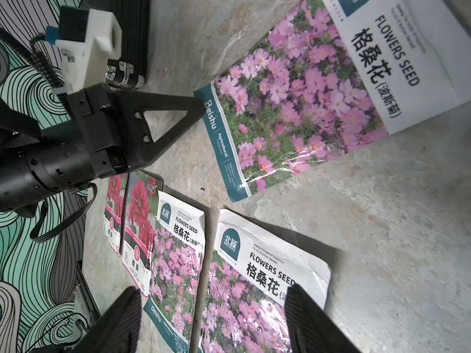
Would moving the gripper 0.2 m in its pointing direction leave it still before the seed packet seen at column 180, row 241?
(1) No
(2) Yes
1

How far must the arm move sideways so the gripper is aligned with the seed packet seen at column 180, row 241?
(1) left 0.033 m
(2) right 0.033 m
1

